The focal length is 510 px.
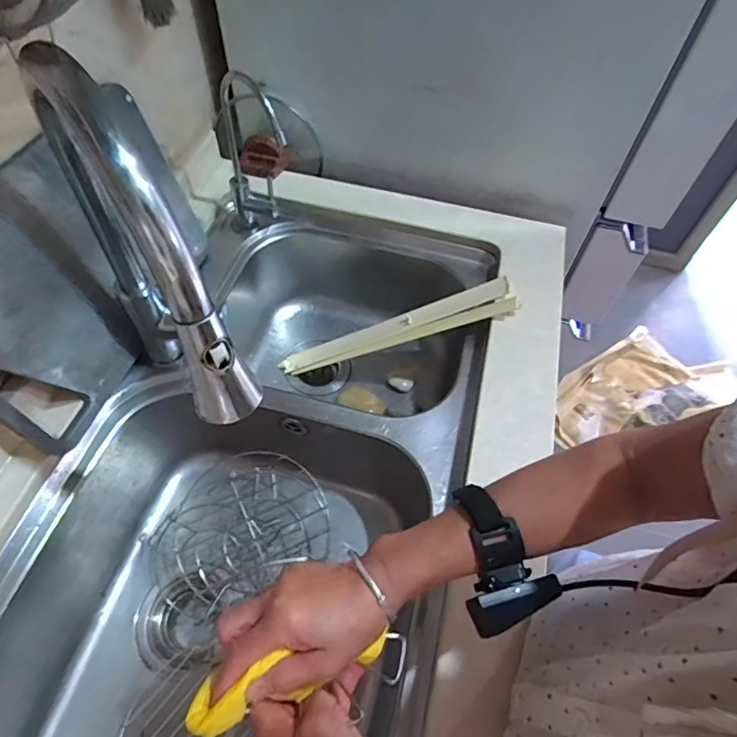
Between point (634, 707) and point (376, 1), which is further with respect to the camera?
point (376, 1)

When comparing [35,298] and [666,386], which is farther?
[666,386]

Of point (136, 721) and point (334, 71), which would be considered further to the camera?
point (334, 71)

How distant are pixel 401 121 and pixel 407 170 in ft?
0.341

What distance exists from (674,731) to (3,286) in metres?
0.601

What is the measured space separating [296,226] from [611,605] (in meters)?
0.648

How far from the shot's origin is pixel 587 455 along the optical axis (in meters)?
0.400

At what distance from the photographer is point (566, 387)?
1.571 meters

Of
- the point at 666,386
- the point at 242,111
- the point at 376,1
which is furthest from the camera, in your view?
the point at 666,386

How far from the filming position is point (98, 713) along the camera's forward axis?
1.939 feet

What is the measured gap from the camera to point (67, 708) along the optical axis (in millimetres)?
577

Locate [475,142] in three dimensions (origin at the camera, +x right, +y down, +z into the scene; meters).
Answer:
(0.149, -0.315, 0.707)

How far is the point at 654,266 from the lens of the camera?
1865 mm

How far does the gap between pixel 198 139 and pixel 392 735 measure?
795 mm

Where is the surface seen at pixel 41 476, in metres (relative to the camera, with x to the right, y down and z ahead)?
(-0.345, 0.114, 0.536)

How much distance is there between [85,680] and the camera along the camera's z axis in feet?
1.973

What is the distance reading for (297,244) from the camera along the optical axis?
0.813 metres

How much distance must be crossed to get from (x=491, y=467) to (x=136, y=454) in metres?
0.457

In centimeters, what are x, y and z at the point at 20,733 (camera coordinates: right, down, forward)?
(-38.2, 40.1, 55.7)

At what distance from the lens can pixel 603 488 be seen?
0.377m

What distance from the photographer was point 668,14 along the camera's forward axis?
1.847ft

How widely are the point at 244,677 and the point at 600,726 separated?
236 mm

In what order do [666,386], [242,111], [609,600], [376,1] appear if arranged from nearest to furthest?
[609,600] < [376,1] < [242,111] < [666,386]
